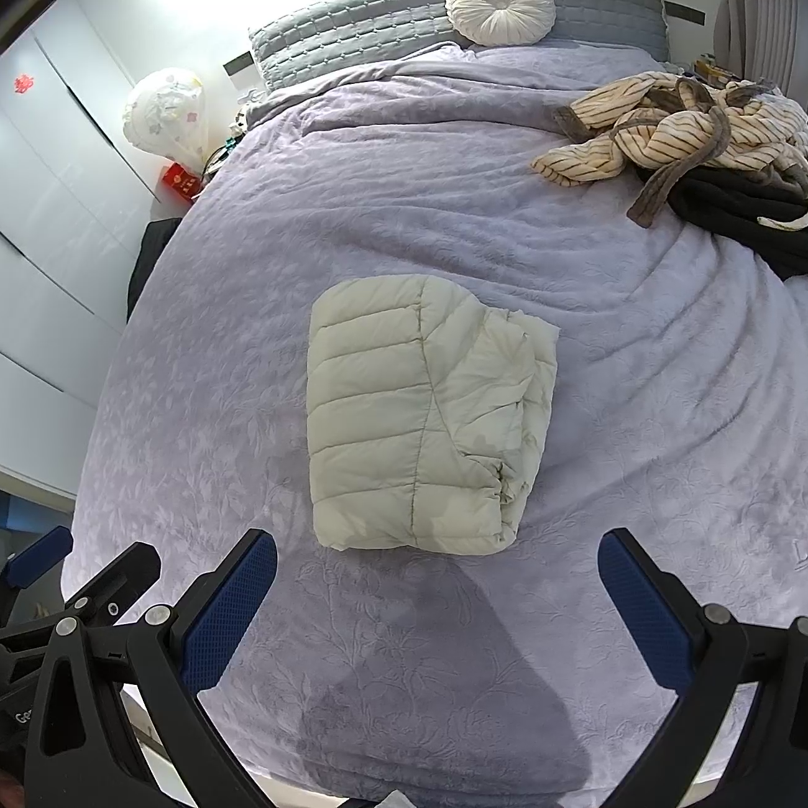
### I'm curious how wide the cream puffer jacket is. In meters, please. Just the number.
0.242

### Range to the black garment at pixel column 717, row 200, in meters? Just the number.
0.357

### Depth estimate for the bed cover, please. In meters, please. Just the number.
0.297

